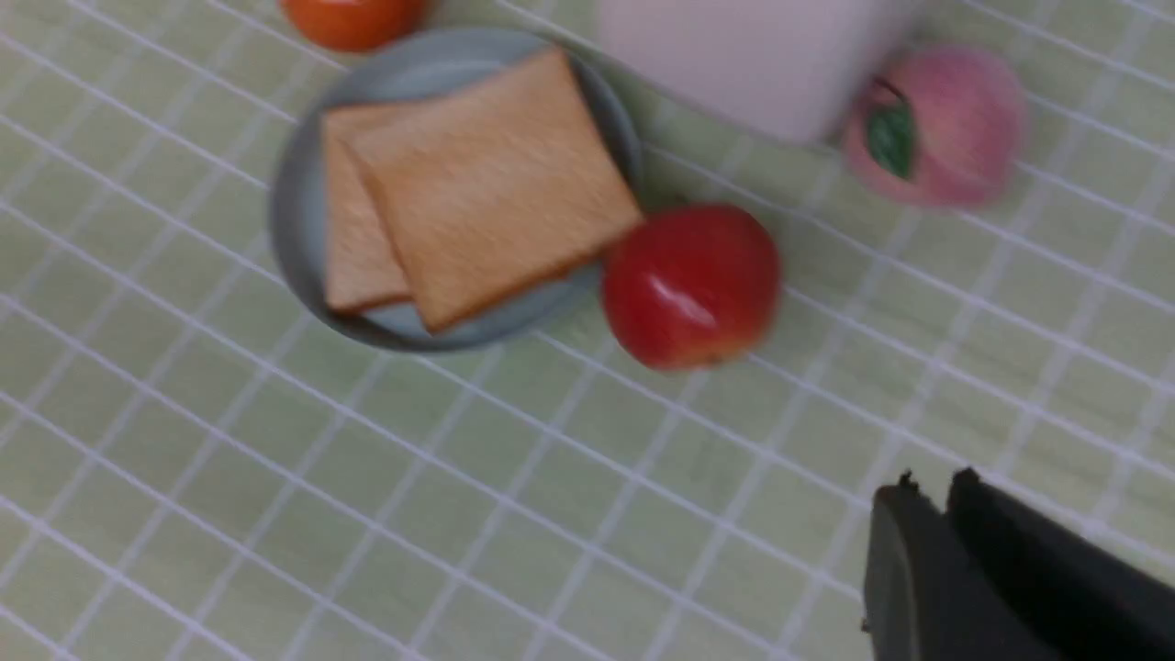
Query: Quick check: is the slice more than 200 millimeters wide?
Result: no
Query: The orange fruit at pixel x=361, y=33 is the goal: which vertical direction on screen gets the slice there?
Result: up
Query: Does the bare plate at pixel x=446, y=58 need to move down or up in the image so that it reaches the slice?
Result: down
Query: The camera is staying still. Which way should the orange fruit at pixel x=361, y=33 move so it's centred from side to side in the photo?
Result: right
